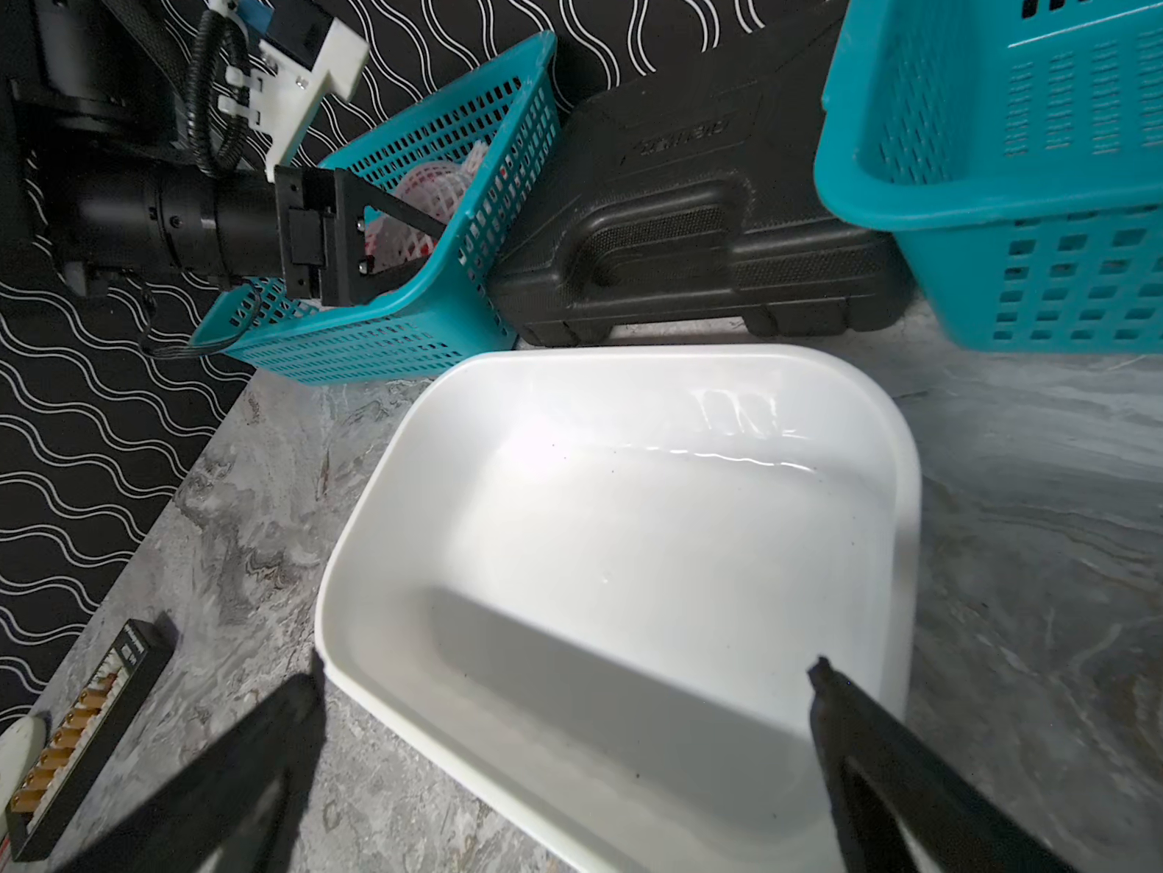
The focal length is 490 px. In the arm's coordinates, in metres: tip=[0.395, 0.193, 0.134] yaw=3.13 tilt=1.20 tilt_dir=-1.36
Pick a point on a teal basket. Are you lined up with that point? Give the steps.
Teal basket: pixel (1066, 135)
Where the gripper would land if lowered straight down: (736, 773)
Offset right in the picture ≈ 0.202 m
Offset up in the picture ≈ 0.224 m
Picture right, in the arm's axes = (cos(yaw), sin(yaw)) = (cos(3.13), sin(3.13)) = (-1.000, 0.012)
Picture up, in the arm's axes = (-sin(yaw), cos(yaw)) = (-0.012, -1.000)
Move = offset right * picture right + offset up * picture up = 0.202 * (-1.000, 0.012) + 0.224 * (-0.012, -1.000) = (-0.205, -0.222) m
Target = tip + move = (0.395, 0.193) + (-0.205, -0.222) = (0.190, -0.029) m
Distance to move = sqrt((-0.205)^2 + (-0.222)^2) = 0.302 m
Lined up (within 0.02 m)? 0.302 >= 0.02, so no
